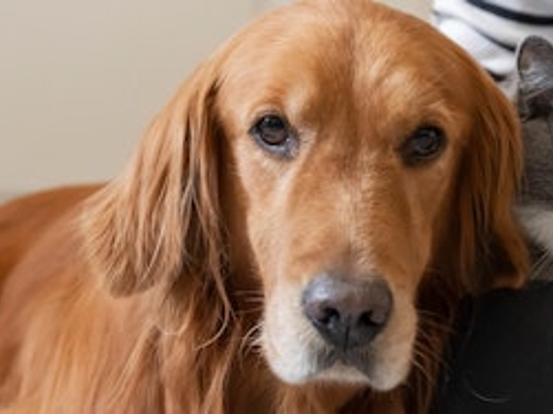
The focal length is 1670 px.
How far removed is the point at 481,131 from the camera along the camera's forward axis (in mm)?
1170

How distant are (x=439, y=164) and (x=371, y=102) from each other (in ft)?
0.25

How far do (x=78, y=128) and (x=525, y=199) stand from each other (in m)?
1.32

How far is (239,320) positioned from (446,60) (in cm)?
24

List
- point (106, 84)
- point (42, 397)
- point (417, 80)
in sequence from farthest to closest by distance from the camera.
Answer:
1. point (106, 84)
2. point (42, 397)
3. point (417, 80)

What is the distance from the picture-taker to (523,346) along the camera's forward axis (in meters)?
1.21

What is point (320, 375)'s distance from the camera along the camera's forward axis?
1.09 m

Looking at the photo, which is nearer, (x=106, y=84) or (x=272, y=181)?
(x=272, y=181)

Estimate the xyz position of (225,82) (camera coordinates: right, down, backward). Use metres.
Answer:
(-0.03, -0.09, -1.15)

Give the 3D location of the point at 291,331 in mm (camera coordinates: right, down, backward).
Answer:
(10, 80, -1071)

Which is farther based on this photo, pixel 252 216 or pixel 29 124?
pixel 29 124

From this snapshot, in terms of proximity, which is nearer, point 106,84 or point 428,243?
point 428,243

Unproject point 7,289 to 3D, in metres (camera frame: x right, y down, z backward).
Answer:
(-0.28, 0.08, -1.74)

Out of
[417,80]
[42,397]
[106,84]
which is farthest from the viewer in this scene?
[106,84]

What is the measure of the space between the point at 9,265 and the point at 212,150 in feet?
2.21

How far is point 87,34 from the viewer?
247 centimetres

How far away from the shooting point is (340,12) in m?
1.16

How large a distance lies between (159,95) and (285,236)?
146 cm

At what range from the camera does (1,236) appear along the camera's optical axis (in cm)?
184

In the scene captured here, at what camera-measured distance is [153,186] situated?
1.20m

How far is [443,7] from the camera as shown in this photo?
1.72 metres

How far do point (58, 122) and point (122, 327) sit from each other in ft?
4.14

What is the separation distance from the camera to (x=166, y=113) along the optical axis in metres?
1.20
